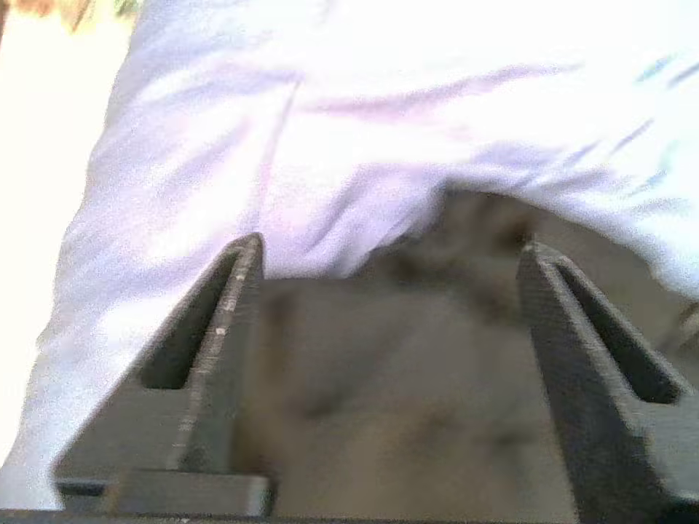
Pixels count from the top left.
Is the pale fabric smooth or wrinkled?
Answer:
The pale fabric is wrinkled.
How far does pixel (247, 183) lie from the point of view of this shot, in inches? Format: JSON
Answer:
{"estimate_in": 12.3}
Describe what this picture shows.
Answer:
A gripper's two dark fingers reach over brownish cloth, with a pale, lavender-tinted fabric beside it in bright light.
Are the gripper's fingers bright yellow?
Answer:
No, they're dark grey or black.
Please tell me whether pixel (523, 21) or the garment at (397, 378) is farther from the camera. Format: JSON
Answer:
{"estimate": "pixel (523, 21)"}
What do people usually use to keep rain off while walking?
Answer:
An umbrella
How far off is pixel (403, 37) from whoever took this picture, in inches? Format: JSON
Answer:
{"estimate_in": 13.0}
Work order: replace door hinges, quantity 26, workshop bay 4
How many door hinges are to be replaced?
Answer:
26 hinges
Along the viewing direction, how far away is pixel (660, 208), in inches? Format: JSON
Answer:
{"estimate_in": 12.8}
